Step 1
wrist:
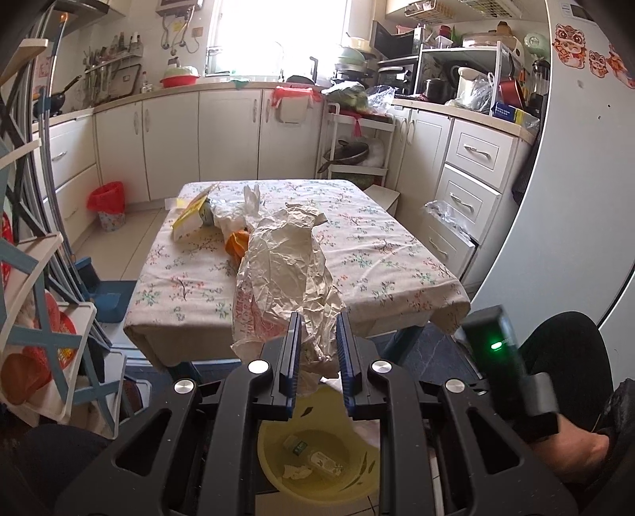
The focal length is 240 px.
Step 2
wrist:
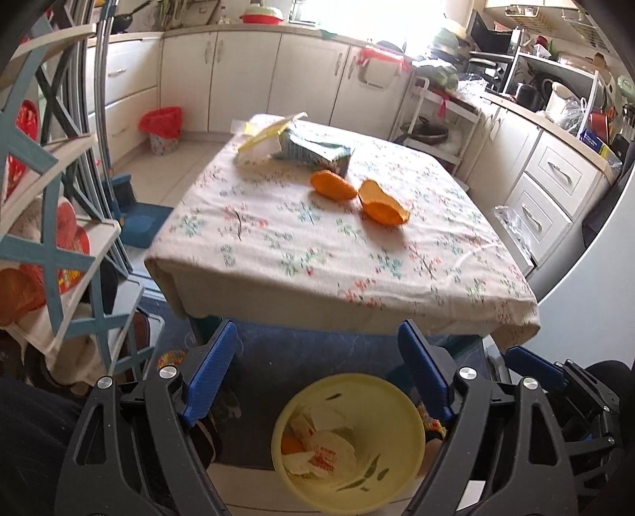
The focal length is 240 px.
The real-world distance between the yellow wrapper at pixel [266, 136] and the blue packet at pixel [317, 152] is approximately 7.6 centimetres.
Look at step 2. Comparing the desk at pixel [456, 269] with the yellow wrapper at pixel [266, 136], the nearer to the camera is the desk.
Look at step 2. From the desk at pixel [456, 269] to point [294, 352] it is 44.7 centimetres.
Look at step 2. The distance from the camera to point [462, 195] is 43.4 centimetres.
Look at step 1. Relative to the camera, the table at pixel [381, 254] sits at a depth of 40.4 centimetres.
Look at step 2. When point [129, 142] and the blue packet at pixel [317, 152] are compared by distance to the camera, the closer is the blue packet at pixel [317, 152].
